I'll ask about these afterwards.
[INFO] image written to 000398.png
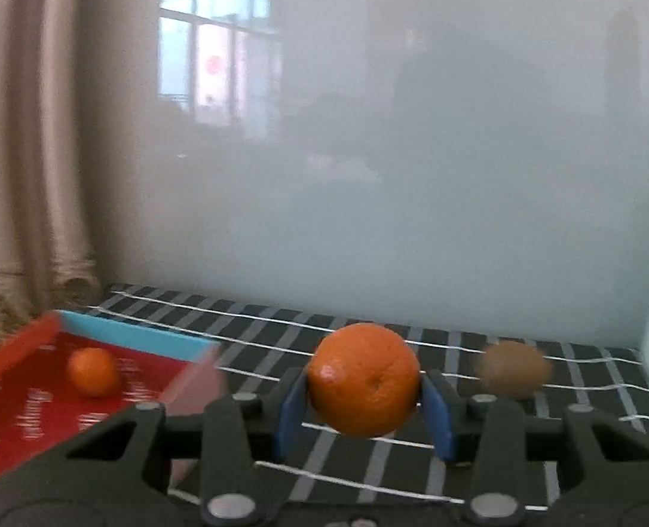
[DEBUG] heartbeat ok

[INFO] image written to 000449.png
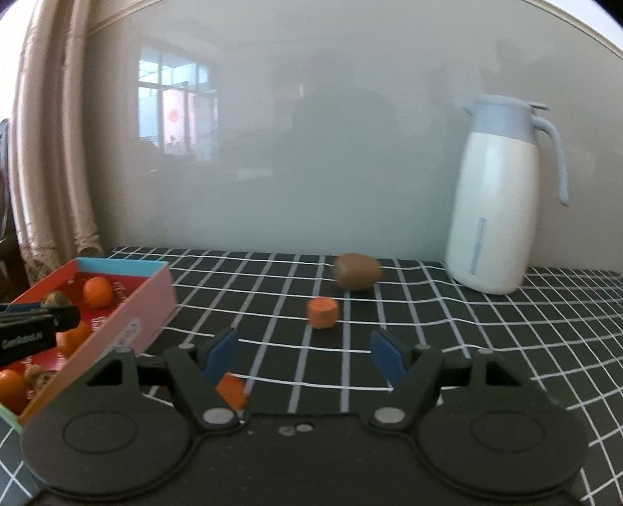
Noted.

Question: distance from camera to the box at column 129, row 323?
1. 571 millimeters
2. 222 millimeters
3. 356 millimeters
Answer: 2

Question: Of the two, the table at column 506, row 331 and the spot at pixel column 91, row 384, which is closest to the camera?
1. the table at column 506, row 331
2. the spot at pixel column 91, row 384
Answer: 2

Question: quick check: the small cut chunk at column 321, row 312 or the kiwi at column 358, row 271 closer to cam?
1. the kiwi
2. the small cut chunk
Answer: 2

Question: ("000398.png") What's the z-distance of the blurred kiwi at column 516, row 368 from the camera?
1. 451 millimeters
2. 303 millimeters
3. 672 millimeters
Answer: 2

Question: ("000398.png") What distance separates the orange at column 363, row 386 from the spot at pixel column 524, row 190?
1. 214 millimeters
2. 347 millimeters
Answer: 2

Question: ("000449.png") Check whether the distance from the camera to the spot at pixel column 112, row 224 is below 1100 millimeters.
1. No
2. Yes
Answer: 2

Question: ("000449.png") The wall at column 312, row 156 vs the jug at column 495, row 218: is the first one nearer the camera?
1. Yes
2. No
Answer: 2

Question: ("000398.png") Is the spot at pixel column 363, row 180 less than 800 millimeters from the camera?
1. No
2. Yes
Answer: 2

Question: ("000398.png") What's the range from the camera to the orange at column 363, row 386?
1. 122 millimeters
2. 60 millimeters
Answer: 1

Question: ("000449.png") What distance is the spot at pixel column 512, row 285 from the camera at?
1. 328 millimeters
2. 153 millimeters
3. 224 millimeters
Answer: 1

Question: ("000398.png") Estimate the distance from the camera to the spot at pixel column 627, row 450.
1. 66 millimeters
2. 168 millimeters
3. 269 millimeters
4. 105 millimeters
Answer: 1

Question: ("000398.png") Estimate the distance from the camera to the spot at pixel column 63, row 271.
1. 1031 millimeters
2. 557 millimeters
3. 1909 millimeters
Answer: 2

